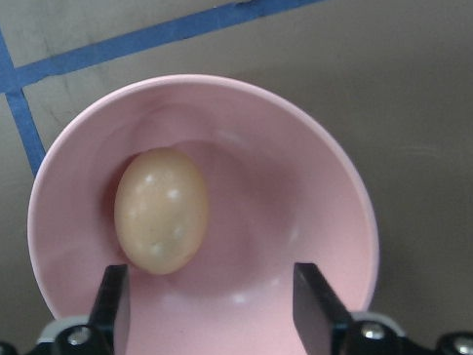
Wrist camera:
**Question:** what sideways move puts the gripper in line with the egg at 162,197?
**Answer:** 1.8cm left

**Question:** To have my jaws aim straight at the egg at 162,197, which way in my camera view: up or down?
**Answer:** up

**Question:** How far in the gripper's pointing direction does the egg at 162,197 lie beyond the fingertips?
**Answer:** approx. 3.7cm

